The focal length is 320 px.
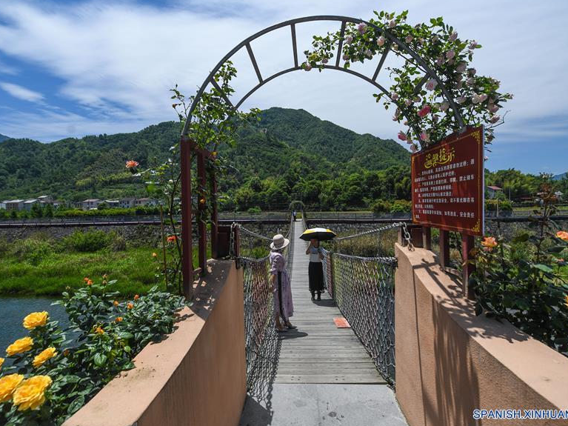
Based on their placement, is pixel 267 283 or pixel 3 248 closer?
pixel 267 283

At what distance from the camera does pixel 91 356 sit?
1085mm

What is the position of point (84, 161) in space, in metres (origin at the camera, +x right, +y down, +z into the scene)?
(-48.99, -12.72, 79.80)

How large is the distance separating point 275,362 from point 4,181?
309 feet

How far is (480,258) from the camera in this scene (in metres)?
1.36

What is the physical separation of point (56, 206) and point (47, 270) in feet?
153

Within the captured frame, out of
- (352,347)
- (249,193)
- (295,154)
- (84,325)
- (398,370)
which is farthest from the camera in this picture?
(295,154)

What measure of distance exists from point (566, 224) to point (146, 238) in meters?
28.0

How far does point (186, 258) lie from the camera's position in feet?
5.63

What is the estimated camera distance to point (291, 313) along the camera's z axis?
13.2ft

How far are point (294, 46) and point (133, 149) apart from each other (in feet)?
279

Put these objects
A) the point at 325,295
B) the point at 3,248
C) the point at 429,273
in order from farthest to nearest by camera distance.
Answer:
the point at 3,248
the point at 325,295
the point at 429,273

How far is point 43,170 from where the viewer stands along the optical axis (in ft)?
255

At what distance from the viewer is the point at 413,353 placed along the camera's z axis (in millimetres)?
1836

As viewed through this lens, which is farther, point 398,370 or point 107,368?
point 398,370

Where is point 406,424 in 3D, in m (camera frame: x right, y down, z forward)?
(0.76, 1.32, 1.98)

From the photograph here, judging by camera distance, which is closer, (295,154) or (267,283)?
(267,283)

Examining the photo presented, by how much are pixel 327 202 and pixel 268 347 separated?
123 feet

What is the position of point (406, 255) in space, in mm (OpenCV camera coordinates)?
(766, 267, 1970)

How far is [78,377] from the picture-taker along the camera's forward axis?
0.98 m

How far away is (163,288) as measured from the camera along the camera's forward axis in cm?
222

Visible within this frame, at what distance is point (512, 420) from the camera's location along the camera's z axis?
912mm

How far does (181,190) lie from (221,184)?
2.01 ft
